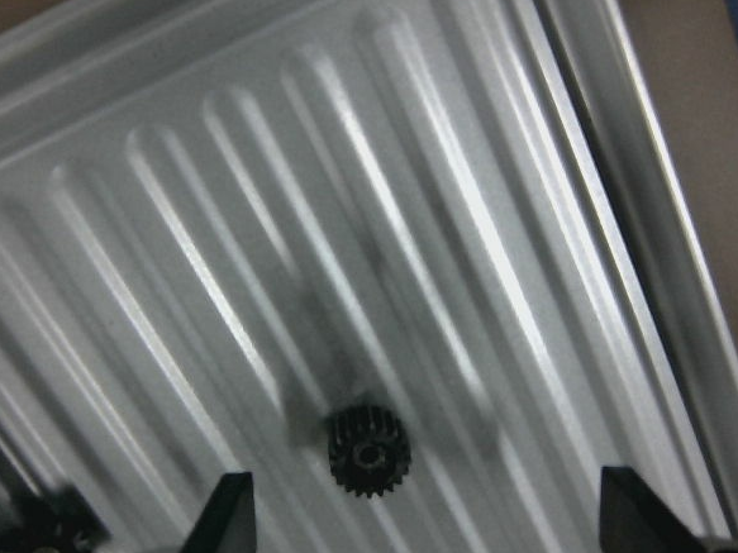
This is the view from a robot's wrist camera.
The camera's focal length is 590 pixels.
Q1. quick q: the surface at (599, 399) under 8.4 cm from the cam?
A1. Nope.

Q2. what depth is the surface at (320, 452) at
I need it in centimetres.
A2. About 16.3 cm from the camera.

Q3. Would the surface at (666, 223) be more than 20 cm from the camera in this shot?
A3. Nope.

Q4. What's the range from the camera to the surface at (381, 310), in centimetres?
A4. The surface at (381, 310) sits about 15.5 cm away.

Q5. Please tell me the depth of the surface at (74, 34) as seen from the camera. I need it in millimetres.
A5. Roughly 130 mm.

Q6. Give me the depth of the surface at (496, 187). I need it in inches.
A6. The surface at (496, 187) sits about 5.9 in away.

